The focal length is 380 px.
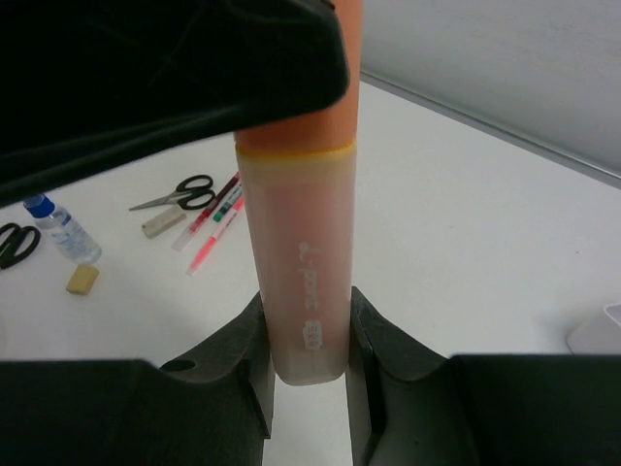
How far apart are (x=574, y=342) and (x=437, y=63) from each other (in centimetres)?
46.4

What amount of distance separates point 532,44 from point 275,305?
1.921 ft

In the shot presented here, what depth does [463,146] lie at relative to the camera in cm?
54.8

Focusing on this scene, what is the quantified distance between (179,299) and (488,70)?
545 millimetres

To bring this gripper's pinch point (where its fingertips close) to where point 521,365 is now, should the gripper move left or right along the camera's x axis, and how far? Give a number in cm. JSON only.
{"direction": "right", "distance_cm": 2.1}

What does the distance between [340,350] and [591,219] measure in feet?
1.59

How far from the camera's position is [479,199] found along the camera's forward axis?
0.49 meters

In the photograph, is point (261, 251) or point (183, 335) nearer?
point (261, 251)

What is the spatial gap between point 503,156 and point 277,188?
543mm

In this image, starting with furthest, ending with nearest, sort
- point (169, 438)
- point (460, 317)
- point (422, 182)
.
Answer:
1. point (422, 182)
2. point (460, 317)
3. point (169, 438)

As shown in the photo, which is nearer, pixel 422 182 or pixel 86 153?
pixel 86 153

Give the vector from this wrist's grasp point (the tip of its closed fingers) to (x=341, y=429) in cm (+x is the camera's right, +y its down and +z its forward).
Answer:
(2.5, 15.2, 19.6)

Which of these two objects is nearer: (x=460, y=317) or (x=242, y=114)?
(x=242, y=114)

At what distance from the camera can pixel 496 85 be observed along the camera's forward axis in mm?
580

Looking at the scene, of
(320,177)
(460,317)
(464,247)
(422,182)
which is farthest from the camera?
(422,182)

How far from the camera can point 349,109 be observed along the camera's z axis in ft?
0.21

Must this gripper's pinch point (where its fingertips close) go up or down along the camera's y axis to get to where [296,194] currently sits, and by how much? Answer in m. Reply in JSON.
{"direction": "up", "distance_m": 0.031}

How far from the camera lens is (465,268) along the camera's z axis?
1.421ft

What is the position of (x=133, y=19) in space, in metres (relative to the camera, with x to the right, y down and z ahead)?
(-0.024, -0.029, 0.050)

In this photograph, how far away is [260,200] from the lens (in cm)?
7.4

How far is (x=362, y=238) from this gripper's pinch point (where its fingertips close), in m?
0.32

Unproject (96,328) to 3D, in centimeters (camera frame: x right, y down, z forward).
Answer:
(-23.9, 10.1, 41.3)

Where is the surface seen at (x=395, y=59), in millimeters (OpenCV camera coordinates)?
(141, -309, 667)

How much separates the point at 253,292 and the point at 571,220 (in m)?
0.39

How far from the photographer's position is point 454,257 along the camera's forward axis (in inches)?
17.39

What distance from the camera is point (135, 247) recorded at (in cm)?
47.3

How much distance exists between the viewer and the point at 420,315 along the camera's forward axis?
404 mm
